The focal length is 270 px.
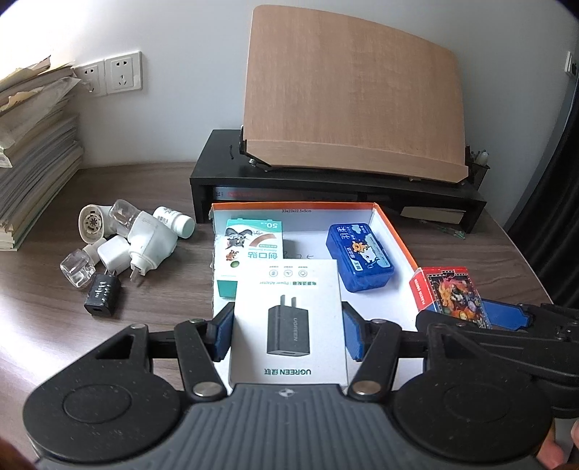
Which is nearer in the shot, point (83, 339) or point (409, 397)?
point (409, 397)

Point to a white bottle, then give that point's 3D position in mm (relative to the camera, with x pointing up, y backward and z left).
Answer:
(174, 221), at (35, -334, 151)

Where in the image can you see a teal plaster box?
(250, 253)

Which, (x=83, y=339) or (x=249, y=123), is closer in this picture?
(x=83, y=339)

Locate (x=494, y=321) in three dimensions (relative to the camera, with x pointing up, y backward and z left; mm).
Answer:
(-58, -161, -161)

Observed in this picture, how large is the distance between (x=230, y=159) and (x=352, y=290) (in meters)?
0.25

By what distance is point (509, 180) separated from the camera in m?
0.60

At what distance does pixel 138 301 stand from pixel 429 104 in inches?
20.55

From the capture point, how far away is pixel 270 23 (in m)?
0.30

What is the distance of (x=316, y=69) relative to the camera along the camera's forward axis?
334 mm

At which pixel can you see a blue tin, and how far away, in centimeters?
(358, 257), 30.8 centimeters

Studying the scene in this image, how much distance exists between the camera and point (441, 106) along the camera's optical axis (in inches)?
14.59

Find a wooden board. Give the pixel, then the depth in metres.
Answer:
[351,94], 0.350 metres

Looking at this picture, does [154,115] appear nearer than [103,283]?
No

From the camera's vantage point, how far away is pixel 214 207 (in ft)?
1.10

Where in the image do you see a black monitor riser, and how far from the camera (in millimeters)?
(326, 181), 350 millimeters

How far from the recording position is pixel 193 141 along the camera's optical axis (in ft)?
1.64

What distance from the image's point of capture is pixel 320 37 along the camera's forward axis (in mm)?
320

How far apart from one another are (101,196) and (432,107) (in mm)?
613

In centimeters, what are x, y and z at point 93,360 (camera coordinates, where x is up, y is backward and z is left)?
(-3.5, -6.1, 6.0)

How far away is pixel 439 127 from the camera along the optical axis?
380 mm

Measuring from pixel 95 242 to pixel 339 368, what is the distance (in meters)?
0.35

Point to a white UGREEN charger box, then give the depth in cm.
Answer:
[288, 322], 13.0 cm
